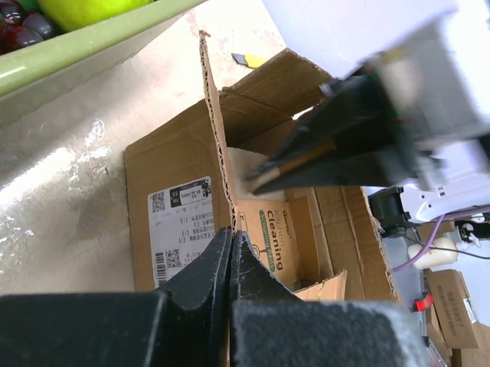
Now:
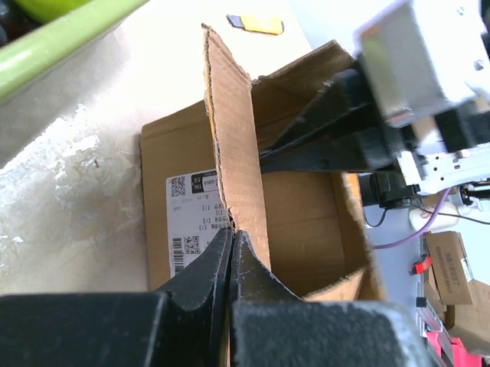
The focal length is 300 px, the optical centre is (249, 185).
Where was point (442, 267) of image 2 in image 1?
[444, 307]
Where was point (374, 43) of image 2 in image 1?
moved
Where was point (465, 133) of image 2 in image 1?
moved
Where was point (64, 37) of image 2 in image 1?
[105, 33]
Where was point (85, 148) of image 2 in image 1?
[97, 157]
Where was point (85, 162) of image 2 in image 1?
[97, 169]
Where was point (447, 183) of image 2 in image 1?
[439, 211]
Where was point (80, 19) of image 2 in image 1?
[118, 23]
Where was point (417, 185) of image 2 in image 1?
[407, 212]
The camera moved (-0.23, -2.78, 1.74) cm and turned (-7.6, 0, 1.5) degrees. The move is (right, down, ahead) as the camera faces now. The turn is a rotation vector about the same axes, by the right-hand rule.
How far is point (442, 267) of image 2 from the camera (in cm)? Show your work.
Match in image 1: (444, 307)
Lens distortion: small
With the camera's turn undone = (444, 307) rotated by (7.6, 0, -1.5) degrees = (438, 258)
Disparity in y = 258 - 267 = -9 px, too small to triangulate
Depth by eye ≈ 110.0 cm
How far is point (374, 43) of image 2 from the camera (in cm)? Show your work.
Match in image 1: it moved, so can't triangulate
Depth by eye ≈ 13.0 cm
